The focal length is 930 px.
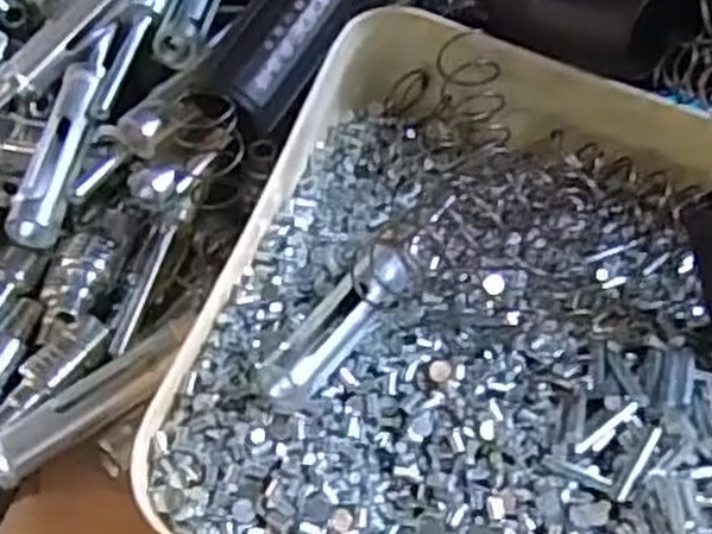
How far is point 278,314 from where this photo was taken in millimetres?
322

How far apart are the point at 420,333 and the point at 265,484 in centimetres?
7.7

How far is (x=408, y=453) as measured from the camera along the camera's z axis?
0.305m

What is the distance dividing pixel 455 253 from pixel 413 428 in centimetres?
8.0

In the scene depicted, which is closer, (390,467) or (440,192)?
(390,467)

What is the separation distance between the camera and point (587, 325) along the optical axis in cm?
34.6

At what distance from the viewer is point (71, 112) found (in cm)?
34.3

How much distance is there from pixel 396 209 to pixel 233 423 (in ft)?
0.375

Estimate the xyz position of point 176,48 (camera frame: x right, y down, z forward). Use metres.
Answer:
(-0.072, -0.087, 0.366)

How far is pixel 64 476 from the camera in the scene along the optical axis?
333 mm

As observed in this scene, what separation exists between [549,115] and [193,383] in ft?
0.618

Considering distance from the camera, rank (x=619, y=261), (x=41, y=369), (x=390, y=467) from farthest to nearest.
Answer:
(x=619, y=261), (x=41, y=369), (x=390, y=467)

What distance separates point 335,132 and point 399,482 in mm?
152

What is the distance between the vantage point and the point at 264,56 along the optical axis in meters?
0.321

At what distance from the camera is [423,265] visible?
0.351 metres

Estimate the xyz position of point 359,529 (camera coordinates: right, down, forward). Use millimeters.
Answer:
(1, 79, 286)

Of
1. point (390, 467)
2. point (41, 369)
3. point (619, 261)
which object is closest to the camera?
point (390, 467)

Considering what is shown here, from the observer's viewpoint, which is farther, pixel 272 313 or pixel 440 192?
pixel 440 192

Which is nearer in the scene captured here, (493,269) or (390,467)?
(390,467)

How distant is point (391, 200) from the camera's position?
37.1 cm

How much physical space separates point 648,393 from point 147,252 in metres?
0.187

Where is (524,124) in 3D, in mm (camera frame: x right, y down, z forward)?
(71, -61, 397)

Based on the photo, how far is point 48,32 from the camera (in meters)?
0.367
